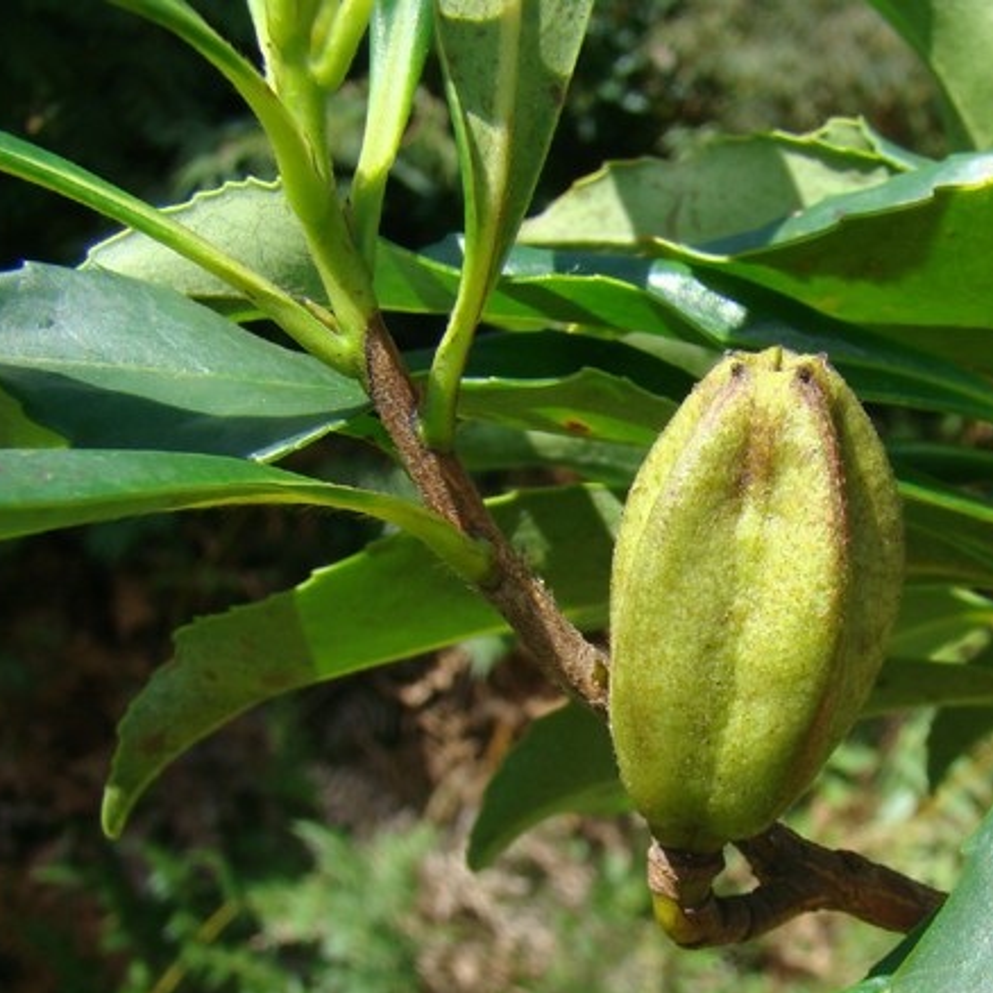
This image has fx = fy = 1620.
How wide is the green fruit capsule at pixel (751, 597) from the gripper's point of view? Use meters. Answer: roughly 0.017 m
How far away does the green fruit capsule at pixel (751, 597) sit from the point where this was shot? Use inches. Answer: roughly 3.9 in
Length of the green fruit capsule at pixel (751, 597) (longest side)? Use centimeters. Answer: roughly 3.1 cm
